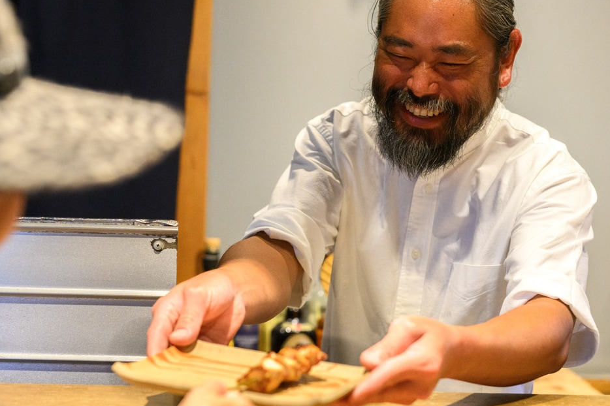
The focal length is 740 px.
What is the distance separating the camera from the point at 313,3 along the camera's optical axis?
132 inches

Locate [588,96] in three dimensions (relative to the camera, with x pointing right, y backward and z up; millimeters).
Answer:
(1319, -3470, 497)

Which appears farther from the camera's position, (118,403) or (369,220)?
(369,220)

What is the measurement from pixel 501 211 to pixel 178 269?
1744 mm

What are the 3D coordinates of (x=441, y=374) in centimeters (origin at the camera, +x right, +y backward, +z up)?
(25, -136, -32)

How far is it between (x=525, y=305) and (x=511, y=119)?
0.68 meters

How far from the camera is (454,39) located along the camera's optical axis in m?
1.88

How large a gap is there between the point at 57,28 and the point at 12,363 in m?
1.88

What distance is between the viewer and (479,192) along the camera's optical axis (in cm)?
209

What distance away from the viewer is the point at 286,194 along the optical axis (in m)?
2.15

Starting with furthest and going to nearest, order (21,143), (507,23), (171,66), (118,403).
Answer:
(171,66), (507,23), (118,403), (21,143)

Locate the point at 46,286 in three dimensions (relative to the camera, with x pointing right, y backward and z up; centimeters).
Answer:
(-60, -168, -19)

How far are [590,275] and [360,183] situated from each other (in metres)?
1.81

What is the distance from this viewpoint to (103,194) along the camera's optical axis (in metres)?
3.18

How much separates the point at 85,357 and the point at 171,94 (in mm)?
1740

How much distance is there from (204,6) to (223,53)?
0.22m

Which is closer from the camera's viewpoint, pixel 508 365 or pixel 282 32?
pixel 508 365

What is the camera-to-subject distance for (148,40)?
319 cm

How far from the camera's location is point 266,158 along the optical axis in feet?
11.2

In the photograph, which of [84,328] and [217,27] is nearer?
[84,328]

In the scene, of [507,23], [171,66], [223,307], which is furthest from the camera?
[171,66]

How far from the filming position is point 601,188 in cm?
352

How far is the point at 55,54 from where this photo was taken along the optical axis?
315 cm
